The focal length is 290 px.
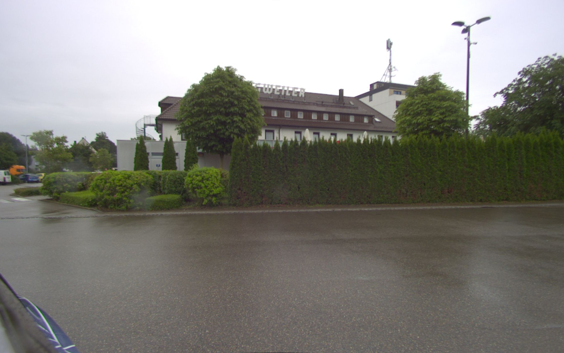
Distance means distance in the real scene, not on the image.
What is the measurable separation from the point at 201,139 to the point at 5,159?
44089 millimetres

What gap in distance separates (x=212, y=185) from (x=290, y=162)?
3.49 m

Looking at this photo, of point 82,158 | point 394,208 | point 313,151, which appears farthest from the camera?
point 82,158

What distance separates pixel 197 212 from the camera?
11569 mm

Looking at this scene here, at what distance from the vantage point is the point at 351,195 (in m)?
13.0

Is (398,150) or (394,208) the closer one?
(394,208)

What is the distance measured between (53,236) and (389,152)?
12357mm

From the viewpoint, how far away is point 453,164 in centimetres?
1316

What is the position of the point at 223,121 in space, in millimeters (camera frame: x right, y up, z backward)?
(-2918, 2837, -15935)

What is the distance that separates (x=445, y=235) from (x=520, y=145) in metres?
5.27

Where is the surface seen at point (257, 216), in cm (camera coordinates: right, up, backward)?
(-88, -172, -1277)

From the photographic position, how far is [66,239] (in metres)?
7.08

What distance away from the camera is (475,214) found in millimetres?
13133

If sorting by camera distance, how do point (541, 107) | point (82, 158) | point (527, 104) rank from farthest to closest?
point (82, 158)
point (527, 104)
point (541, 107)

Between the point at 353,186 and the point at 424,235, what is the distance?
388cm

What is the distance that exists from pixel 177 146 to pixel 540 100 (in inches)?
1055

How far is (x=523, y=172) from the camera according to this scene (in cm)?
1341

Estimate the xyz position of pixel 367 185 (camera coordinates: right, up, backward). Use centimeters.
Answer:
(396, -42, -1296)

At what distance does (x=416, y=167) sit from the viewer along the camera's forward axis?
13088 millimetres

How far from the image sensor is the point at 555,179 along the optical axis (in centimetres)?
1343

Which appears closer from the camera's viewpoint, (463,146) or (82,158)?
(463,146)

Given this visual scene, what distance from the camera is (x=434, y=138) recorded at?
51.3 feet

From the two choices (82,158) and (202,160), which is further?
(82,158)
